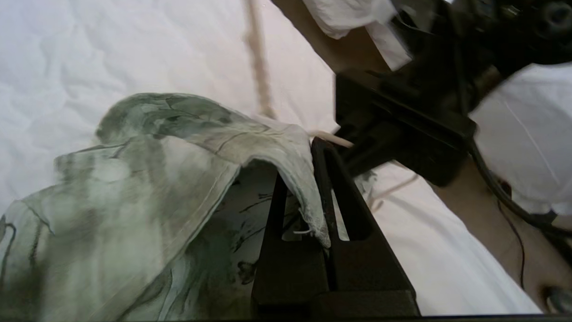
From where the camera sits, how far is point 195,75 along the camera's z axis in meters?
0.465

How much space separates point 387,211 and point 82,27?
0.539 meters

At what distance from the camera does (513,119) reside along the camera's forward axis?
0.756 meters

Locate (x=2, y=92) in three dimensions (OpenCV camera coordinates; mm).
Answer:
(-383, -93, 405)

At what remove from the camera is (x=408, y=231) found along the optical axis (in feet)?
1.368

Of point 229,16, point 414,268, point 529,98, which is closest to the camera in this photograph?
point 414,268

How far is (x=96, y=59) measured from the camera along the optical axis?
448mm

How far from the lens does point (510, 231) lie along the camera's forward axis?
1.182 metres

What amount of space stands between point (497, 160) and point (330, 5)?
651 millimetres

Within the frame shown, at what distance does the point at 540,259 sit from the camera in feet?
3.759

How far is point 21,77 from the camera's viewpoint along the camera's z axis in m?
0.419

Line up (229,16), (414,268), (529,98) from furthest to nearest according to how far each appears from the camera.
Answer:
1. (529,98)
2. (229,16)
3. (414,268)

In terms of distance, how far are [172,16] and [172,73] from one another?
0.406 feet

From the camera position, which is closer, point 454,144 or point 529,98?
point 454,144

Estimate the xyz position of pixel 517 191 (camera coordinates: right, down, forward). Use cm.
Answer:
(63.2, 8.3, 84.0)

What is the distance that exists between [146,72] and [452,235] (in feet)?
1.642

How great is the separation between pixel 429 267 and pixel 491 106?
1.898 feet

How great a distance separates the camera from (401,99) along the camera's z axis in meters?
0.203

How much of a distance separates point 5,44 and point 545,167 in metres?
1.108

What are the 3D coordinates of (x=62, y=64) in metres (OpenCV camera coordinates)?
(-0.325, -0.140, 0.436)

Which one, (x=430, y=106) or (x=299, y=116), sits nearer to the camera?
(x=430, y=106)

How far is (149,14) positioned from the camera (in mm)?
504

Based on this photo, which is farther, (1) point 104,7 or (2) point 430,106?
(1) point 104,7
